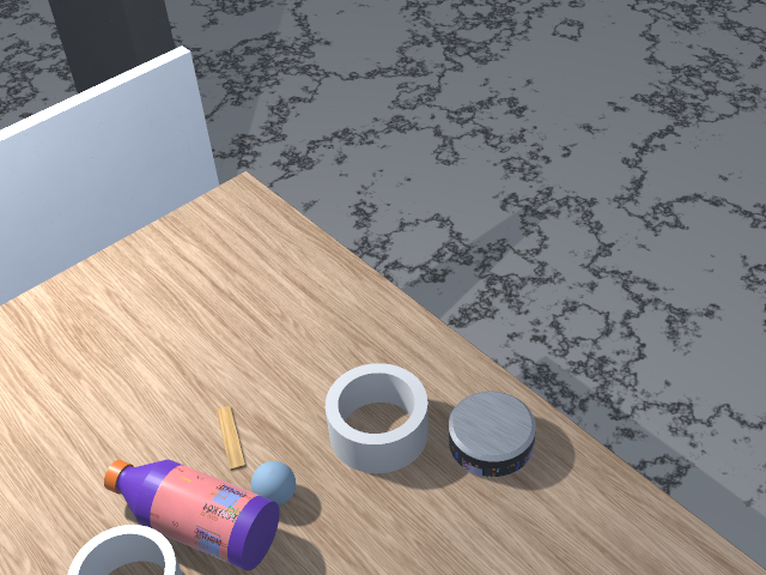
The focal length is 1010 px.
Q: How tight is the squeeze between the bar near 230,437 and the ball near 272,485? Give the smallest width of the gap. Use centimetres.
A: Around 3.1 cm
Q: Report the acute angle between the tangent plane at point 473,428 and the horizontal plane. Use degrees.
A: Around 0°
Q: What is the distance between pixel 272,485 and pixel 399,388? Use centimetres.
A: Around 16.8 cm
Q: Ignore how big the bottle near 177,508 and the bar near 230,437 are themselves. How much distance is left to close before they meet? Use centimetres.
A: Around 4.0 cm
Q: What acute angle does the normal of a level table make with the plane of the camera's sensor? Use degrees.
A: Around 45°
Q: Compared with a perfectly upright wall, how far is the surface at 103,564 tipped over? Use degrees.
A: Around 0°
